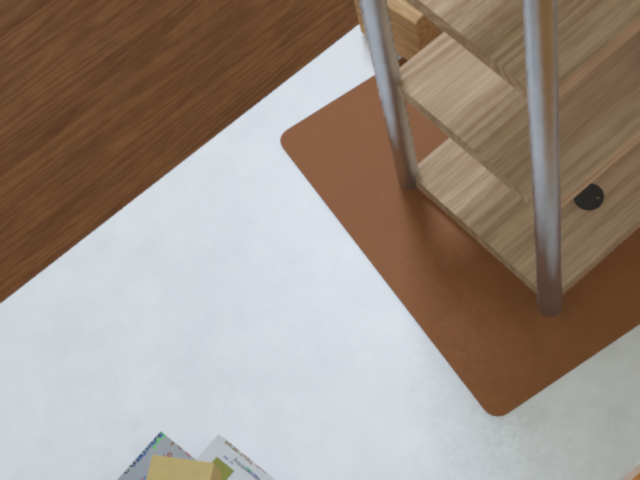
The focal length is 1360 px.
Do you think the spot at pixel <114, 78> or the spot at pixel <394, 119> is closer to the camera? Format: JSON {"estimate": "spot at pixel <394, 119>"}
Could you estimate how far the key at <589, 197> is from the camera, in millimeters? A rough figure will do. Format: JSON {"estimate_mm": 1193}
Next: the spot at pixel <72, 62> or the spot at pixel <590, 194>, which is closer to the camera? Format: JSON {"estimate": "spot at pixel <590, 194>"}
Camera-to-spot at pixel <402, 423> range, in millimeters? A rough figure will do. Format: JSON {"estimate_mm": 1141}
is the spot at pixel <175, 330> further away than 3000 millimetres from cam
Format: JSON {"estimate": false}
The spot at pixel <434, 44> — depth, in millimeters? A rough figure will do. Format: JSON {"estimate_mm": 1117}
